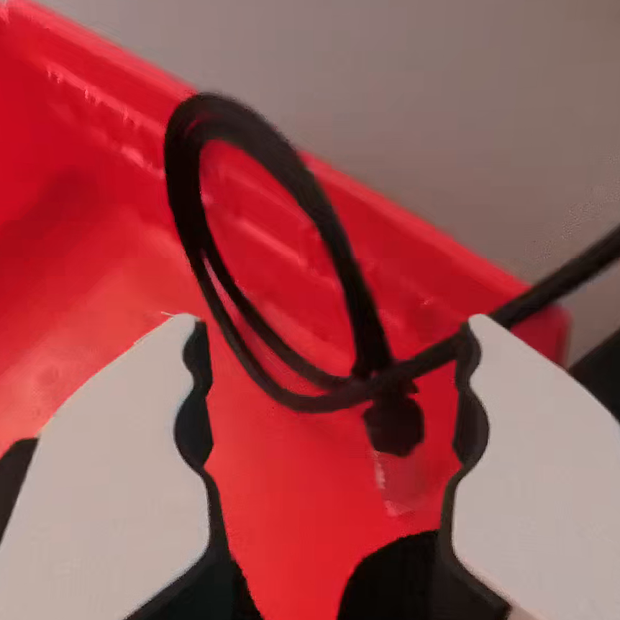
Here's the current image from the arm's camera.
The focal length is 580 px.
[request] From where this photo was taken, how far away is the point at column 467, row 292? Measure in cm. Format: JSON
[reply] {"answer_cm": 17.2}
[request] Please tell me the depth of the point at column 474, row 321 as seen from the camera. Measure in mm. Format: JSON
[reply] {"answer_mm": 119}
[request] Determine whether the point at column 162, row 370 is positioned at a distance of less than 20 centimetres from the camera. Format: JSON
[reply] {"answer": true}
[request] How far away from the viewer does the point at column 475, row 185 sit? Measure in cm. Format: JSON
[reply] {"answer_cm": 30.7}
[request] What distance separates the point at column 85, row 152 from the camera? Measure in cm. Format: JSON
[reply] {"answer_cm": 30.2}
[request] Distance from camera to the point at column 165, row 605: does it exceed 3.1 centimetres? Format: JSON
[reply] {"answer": true}
